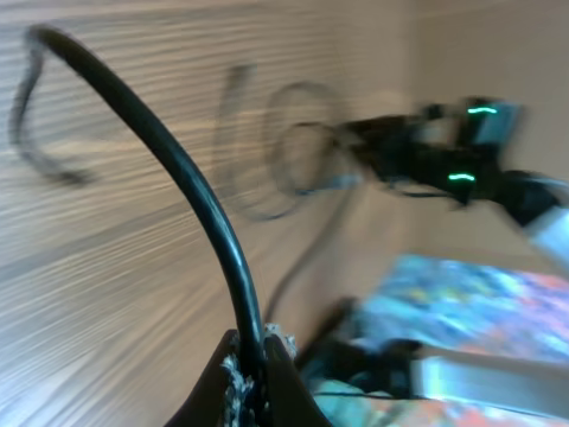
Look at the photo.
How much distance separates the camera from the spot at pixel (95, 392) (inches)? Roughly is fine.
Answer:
Close to 12 inches.
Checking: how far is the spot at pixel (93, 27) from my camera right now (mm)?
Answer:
About 266 millimeters.
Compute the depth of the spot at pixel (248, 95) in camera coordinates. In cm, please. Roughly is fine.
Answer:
Close to 43 centimeters.
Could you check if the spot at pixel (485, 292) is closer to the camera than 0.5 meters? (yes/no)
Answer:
no
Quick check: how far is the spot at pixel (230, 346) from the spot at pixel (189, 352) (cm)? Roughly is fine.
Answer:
33 centimeters
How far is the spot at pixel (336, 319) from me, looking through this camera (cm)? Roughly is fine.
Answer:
Roughly 69 centimeters.
